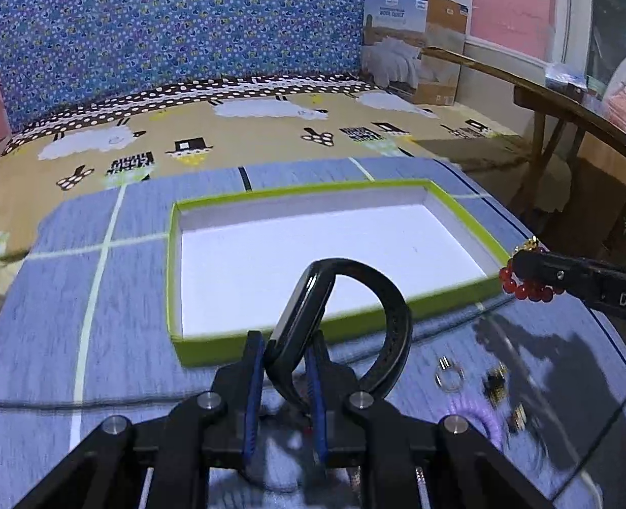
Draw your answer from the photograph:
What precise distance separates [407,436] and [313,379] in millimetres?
35

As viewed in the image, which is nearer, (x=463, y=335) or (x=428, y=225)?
(x=463, y=335)

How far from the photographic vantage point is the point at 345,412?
0.241 feet

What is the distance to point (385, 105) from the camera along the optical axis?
1053mm

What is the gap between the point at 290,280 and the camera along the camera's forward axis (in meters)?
0.24

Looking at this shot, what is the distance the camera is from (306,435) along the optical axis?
15.3 centimetres

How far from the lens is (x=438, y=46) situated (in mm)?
1015

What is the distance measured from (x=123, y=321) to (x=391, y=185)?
0.29 m

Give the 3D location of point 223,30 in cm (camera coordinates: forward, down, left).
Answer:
(101.0, -93.2, 34.3)

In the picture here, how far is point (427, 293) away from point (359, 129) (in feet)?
2.21

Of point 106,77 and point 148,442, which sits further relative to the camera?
point 106,77

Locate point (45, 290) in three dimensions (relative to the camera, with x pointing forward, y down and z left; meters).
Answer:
(0.200, 0.032, 0.235)

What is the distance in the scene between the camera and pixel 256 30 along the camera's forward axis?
1.07 meters

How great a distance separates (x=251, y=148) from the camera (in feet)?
2.04

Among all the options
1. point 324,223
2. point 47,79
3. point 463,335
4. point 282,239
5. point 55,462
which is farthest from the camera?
point 47,79

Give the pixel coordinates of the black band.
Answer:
(340,316)

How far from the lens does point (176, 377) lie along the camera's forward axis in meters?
0.17

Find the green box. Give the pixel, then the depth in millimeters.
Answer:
(186, 346), 165 millimeters

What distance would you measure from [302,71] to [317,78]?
78 mm
